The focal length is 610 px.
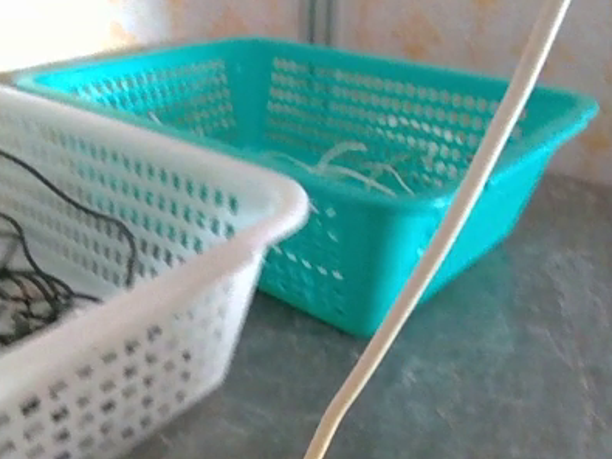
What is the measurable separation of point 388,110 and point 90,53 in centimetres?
27.0

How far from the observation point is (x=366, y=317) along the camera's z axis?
1.099 ft

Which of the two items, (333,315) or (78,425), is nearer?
(78,425)

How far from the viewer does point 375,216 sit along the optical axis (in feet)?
0.905

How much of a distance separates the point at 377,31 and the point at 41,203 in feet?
1.562

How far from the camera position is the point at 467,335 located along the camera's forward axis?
35.8cm

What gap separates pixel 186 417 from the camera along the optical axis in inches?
11.42

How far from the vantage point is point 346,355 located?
13.26 inches

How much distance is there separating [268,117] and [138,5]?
157 mm

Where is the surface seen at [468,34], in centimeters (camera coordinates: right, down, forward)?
(17.3, -20.6, 67.3)

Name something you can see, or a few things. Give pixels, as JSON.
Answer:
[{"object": "thin white flexible cable", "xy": [451, 233]}]

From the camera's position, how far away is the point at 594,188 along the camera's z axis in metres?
0.569

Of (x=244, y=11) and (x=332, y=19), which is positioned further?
(x=332, y=19)

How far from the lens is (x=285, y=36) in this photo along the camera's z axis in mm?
752

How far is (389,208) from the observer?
26.5cm

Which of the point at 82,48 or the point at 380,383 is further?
the point at 82,48

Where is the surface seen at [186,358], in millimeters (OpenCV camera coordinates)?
(-51, 56, 257)

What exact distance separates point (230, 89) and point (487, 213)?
0.324 meters
